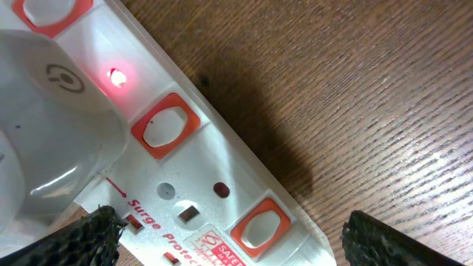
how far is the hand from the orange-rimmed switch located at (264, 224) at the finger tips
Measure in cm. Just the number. 1.2
